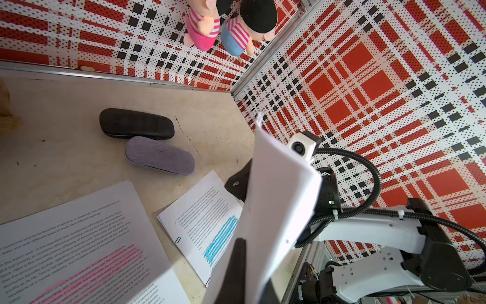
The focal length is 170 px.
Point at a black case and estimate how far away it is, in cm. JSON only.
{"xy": [123, 124], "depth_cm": 37.9}
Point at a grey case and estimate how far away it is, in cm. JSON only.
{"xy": [149, 152], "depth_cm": 38.4}
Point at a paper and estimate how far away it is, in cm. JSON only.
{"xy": [200, 220], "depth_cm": 43.3}
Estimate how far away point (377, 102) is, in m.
0.599
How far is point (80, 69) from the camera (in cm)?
43.1
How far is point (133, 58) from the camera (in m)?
0.494
